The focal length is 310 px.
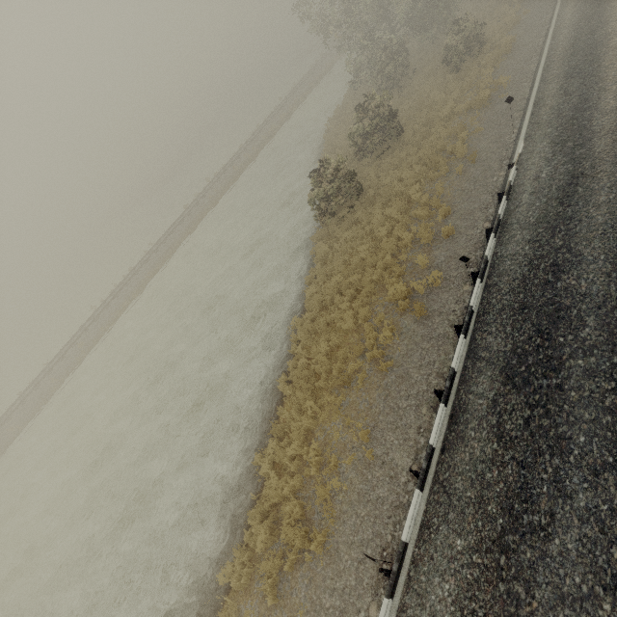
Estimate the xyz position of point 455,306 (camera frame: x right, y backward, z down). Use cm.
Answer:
(477, -1001, -8)

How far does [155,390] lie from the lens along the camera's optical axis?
58.2 ft

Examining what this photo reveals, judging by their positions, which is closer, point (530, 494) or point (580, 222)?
point (530, 494)

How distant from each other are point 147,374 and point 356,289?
1450cm

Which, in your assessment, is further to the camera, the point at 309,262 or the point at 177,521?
the point at 309,262

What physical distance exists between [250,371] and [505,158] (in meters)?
14.3

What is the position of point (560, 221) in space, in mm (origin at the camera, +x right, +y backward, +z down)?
(7802, -9547, -2700)

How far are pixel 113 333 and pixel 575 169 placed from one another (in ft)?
105

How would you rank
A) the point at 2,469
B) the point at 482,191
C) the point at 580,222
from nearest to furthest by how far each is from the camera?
the point at 580,222 < the point at 482,191 < the point at 2,469

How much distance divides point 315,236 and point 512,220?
30.7 ft

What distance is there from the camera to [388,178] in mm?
16359

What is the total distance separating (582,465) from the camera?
6066mm

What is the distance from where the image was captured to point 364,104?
17.7 meters

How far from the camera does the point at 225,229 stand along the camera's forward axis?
1088 inches

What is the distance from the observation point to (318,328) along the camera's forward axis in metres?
12.8

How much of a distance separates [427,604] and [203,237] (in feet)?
96.4

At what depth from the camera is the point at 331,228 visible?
55.3 ft

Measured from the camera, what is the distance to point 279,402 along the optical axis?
11852mm

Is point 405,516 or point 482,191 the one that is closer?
point 405,516

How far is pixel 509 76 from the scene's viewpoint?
51.9 ft

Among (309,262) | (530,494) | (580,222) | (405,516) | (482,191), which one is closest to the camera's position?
(530,494)

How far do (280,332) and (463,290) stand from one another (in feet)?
26.2

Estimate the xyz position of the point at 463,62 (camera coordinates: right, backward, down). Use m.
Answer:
(10.06, -20.06, -16.02)
